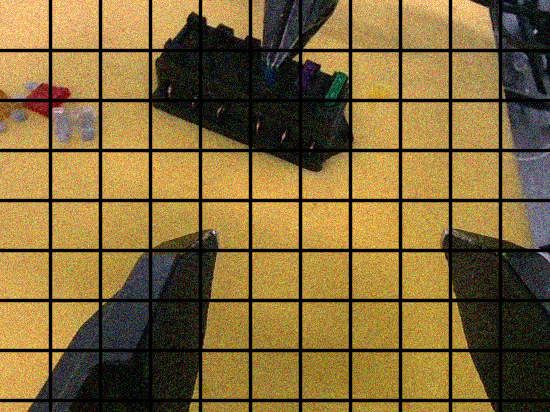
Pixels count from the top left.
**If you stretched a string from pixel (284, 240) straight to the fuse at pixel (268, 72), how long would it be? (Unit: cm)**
7.8 centimeters

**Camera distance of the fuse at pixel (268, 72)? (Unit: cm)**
18.7 centimeters

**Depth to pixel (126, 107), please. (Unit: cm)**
20.1 centimeters

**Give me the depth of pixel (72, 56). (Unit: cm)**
21.0 centimeters

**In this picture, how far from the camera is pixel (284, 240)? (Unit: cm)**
17.9 centimeters

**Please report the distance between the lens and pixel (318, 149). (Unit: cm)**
19.9 centimeters

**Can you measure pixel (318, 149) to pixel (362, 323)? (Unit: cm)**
8.7 centimeters

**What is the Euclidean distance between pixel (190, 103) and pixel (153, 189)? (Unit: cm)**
5.1 centimeters

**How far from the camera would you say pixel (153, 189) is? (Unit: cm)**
18.0 centimeters

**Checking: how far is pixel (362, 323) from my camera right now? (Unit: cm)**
16.0 centimeters

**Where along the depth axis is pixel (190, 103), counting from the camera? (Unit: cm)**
20.2 centimeters

